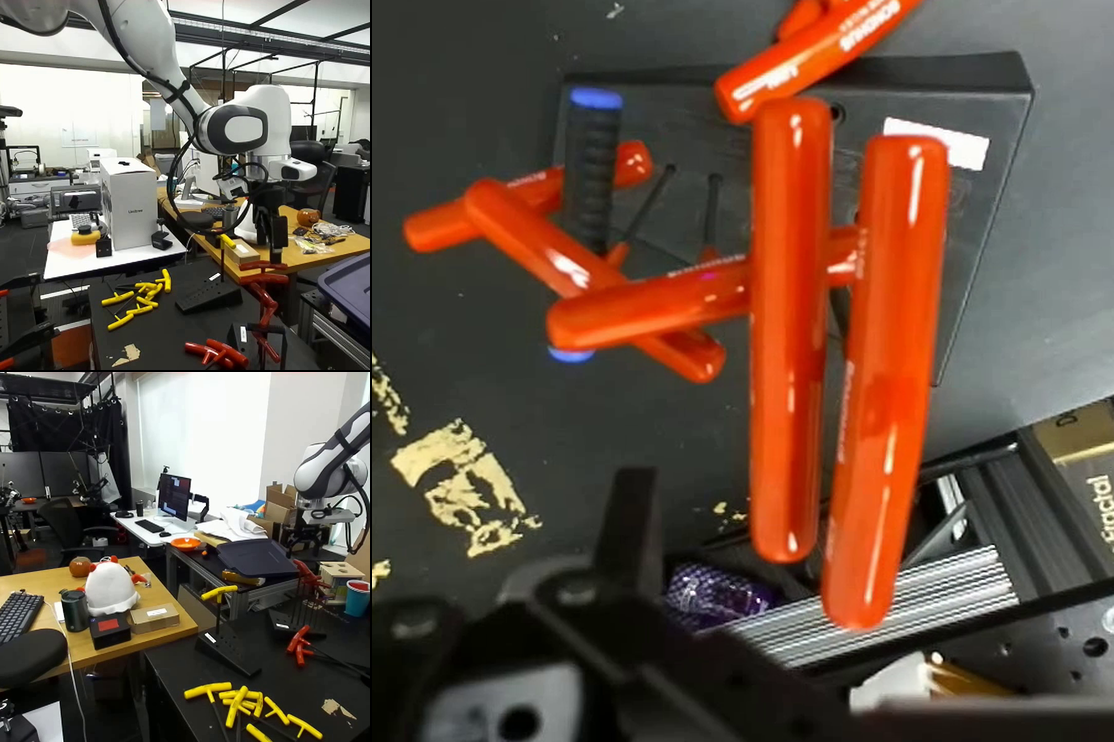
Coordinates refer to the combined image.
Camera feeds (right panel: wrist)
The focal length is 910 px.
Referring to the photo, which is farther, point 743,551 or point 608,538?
point 743,551

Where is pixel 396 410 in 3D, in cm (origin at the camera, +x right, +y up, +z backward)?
(-18.0, -2.1, -47.1)

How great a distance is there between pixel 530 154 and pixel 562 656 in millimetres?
355

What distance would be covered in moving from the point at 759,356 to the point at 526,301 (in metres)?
0.274

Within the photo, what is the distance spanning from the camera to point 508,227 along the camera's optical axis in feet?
0.788

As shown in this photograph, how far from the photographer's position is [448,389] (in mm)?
467

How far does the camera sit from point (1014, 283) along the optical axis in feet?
1.476

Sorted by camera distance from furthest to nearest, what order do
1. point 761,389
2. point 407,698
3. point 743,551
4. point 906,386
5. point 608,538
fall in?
point 743,551 → point 761,389 → point 906,386 → point 608,538 → point 407,698

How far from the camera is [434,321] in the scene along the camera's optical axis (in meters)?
0.454

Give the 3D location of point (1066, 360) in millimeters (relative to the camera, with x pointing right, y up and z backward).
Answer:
(164, 5, -464)

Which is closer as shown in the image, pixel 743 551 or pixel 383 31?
pixel 383 31

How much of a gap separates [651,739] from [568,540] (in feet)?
1.366

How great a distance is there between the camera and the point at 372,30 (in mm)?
407

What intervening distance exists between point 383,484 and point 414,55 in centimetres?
22.1

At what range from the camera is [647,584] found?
12.8 cm

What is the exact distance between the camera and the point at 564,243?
0.792 feet

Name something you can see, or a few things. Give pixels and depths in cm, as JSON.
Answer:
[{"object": "black wedge holder", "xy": [970, 196], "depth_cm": 39.2}]

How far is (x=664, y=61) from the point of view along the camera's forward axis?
41.2 cm
